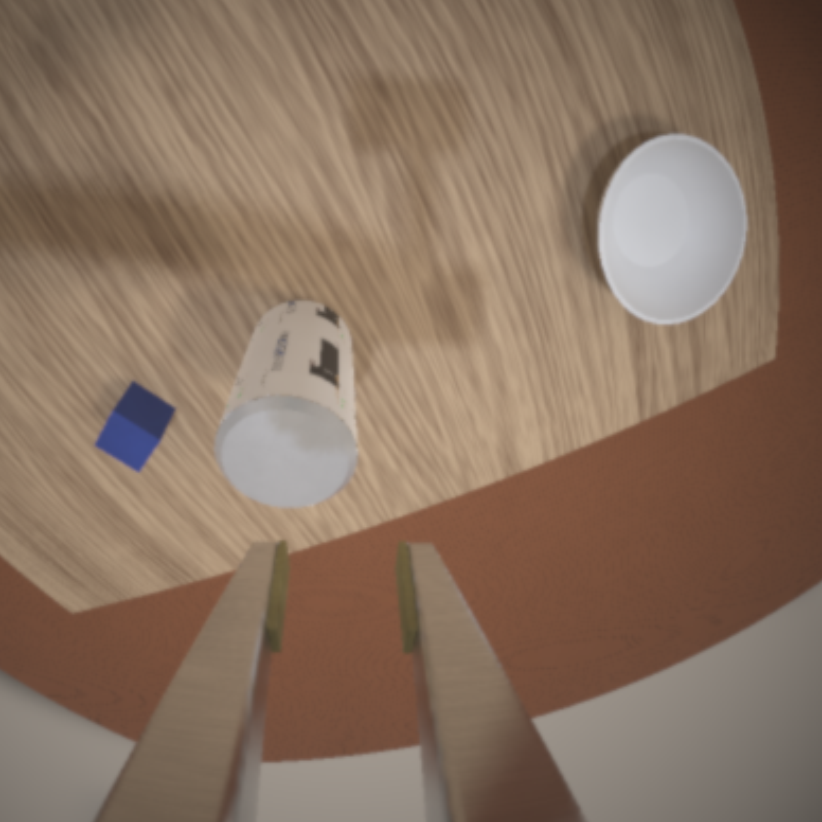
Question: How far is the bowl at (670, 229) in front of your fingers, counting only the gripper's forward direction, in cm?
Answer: 19.3 cm.

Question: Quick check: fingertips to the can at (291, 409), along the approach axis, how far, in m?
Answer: Something like 0.078 m.

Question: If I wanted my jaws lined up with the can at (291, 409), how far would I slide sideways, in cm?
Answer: Looks like 2.2 cm left.

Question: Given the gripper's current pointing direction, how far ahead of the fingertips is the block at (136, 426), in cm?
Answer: It's 16.2 cm.

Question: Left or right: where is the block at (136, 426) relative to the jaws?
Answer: Should be left.

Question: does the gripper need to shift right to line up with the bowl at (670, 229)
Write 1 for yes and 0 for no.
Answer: 1

